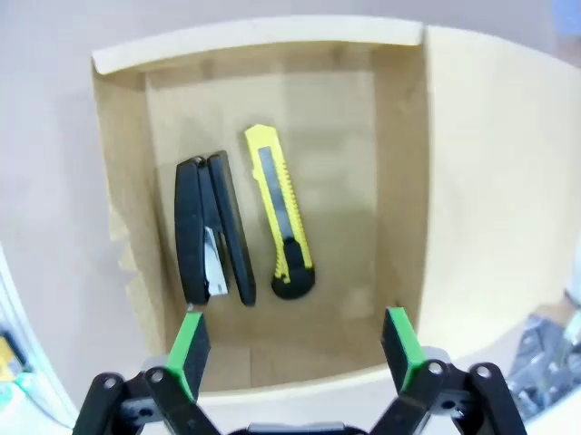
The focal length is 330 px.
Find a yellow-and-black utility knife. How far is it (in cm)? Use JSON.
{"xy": [279, 213], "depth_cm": 25.2}
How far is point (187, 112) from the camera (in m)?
0.230
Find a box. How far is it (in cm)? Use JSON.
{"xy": [399, 181], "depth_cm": 22.1}
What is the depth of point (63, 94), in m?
0.209
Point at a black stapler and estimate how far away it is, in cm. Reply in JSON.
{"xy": [211, 232], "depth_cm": 24.2}
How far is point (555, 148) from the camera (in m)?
0.190
